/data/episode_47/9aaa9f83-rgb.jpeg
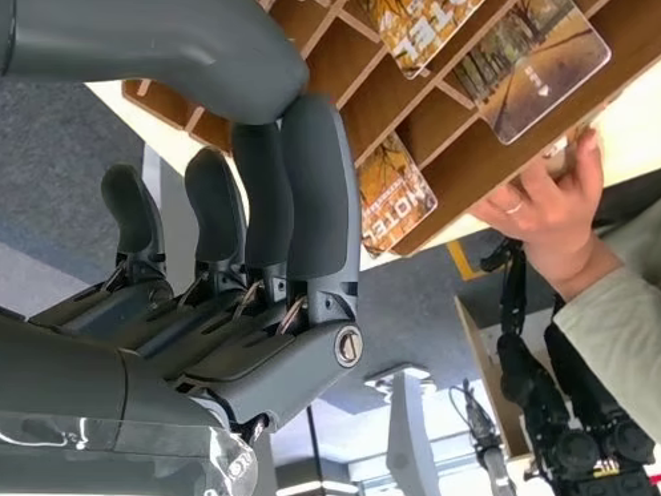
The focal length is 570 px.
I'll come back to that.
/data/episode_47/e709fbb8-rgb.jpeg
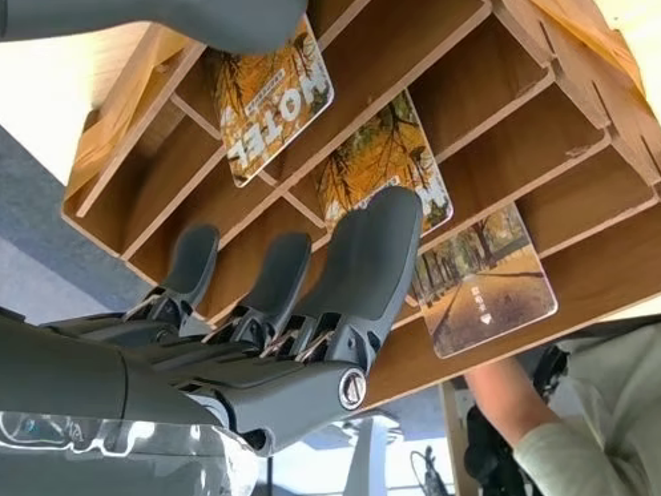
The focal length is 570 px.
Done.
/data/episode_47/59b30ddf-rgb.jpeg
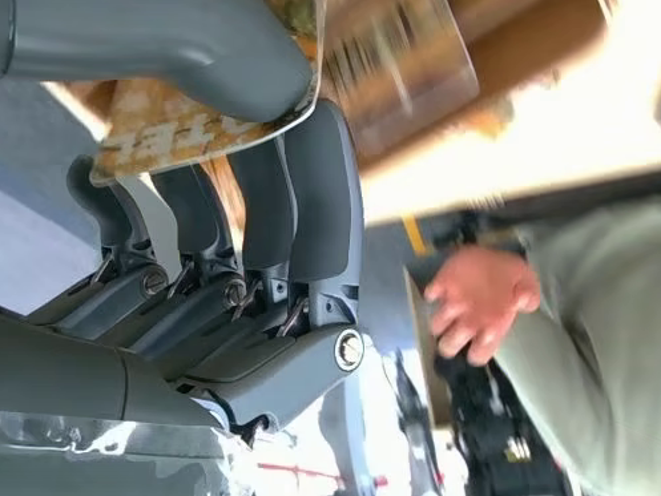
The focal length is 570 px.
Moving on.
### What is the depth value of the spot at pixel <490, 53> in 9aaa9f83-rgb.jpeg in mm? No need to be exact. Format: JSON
{"answer_mm": 237}

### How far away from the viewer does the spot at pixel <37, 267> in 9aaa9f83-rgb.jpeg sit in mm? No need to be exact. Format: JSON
{"answer_mm": 1904}

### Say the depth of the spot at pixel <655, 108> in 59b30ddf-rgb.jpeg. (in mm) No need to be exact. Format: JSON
{"answer_mm": 463}

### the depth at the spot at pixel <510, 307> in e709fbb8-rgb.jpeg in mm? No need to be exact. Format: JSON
{"answer_mm": 200}

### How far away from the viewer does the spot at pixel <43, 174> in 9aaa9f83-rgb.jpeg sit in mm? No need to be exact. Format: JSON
{"answer_mm": 1562}

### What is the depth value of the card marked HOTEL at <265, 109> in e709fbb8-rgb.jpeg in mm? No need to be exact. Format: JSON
{"answer_mm": 183}

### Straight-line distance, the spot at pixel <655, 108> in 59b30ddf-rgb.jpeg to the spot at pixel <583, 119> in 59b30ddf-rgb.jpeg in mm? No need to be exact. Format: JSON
{"answer_mm": 54}

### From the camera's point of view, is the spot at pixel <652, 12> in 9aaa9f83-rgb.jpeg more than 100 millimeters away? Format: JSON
{"answer": true}

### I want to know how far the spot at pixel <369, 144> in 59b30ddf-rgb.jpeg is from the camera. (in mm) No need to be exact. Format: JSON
{"answer_mm": 236}

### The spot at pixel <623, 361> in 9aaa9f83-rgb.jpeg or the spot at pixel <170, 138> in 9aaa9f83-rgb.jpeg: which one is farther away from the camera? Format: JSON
{"answer": "spot at pixel <623, 361> in 9aaa9f83-rgb.jpeg"}

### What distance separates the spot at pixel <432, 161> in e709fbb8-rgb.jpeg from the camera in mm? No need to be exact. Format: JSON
{"answer_mm": 181}

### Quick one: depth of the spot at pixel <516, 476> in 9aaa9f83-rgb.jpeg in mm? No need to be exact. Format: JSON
{"answer_mm": 1758}

